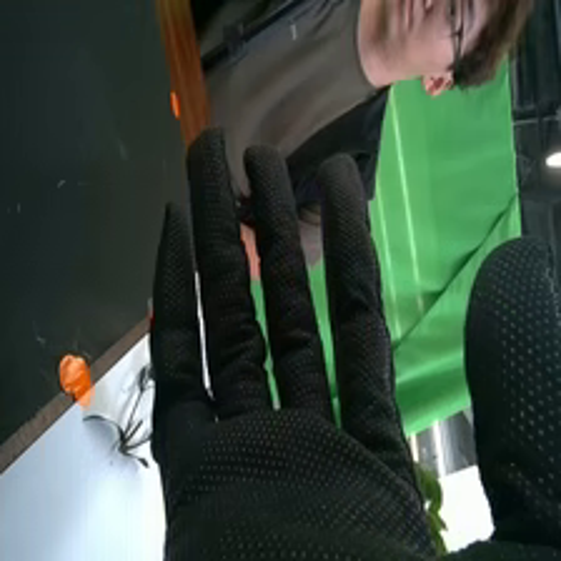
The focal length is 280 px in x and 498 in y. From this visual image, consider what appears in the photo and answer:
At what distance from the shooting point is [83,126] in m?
0.212

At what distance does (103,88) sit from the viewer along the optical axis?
0.786ft

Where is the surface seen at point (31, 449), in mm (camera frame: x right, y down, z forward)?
(-129, 49, 144)

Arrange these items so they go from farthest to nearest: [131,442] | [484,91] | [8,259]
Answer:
1. [484,91]
2. [131,442]
3. [8,259]

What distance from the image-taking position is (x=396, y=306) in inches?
55.95

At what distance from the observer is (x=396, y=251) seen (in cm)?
140.9

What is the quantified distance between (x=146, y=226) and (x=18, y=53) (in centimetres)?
11.2

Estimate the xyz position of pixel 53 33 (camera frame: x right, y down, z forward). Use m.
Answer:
(-0.162, -0.097, 0.198)

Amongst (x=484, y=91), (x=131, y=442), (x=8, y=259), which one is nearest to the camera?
(x=8, y=259)

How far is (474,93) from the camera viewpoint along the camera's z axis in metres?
1.353

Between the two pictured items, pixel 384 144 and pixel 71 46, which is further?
pixel 384 144

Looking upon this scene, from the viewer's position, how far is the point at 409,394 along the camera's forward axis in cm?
143.9

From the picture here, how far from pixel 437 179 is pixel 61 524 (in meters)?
1.545

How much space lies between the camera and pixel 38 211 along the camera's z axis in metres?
0.167

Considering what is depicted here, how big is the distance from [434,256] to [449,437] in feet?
7.292

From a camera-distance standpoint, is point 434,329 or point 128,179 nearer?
point 128,179

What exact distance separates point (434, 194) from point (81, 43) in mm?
1475

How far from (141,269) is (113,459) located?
0.096 meters

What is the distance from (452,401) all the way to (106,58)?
1.621m

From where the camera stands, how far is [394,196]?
1.397 m

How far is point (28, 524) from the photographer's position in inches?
5.41

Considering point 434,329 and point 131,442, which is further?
point 434,329

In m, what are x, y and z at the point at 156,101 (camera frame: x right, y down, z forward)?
(-0.144, -0.114, 0.321)
